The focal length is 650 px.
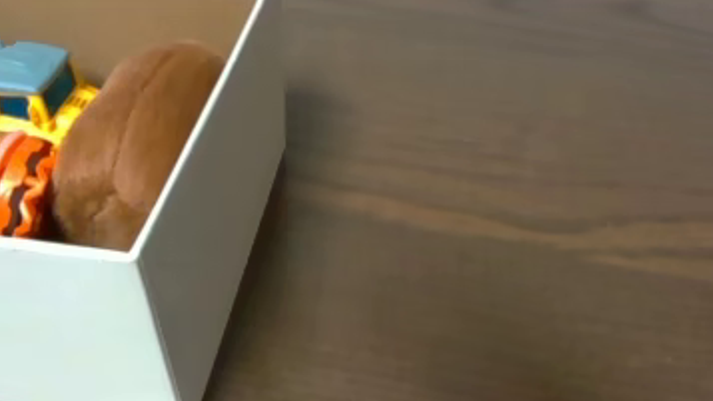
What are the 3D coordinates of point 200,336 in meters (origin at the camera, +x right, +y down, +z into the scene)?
(-0.058, 0.051, 0.234)

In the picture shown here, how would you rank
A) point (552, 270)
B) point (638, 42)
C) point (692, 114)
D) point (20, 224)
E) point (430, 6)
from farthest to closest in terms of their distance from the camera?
point (430, 6) > point (638, 42) > point (692, 114) > point (552, 270) > point (20, 224)

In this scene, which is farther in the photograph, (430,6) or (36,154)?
(430,6)

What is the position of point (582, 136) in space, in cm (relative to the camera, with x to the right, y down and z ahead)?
(12.7, -3.6, 39.1)

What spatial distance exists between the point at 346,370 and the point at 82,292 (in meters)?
0.122

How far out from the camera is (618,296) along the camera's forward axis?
0.990 feet

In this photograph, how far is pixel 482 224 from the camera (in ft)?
1.090

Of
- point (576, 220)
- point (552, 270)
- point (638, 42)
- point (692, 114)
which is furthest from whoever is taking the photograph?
point (638, 42)

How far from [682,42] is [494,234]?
248 mm

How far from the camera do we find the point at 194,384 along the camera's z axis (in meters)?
0.232

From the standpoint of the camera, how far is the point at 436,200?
344 millimetres

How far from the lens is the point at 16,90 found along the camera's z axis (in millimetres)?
286

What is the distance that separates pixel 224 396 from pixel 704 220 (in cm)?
25.2

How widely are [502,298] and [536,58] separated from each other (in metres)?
0.217

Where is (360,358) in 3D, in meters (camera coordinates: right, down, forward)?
(0.001, 0.066, 0.268)

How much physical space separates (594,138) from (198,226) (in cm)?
25.9

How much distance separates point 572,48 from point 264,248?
274mm

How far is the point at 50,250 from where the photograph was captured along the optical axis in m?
0.166

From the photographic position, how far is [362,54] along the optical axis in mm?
452

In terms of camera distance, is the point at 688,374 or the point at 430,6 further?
the point at 430,6

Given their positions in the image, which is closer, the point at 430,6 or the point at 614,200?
the point at 614,200

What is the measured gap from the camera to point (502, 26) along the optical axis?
1.595 feet

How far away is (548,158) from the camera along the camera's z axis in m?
0.374
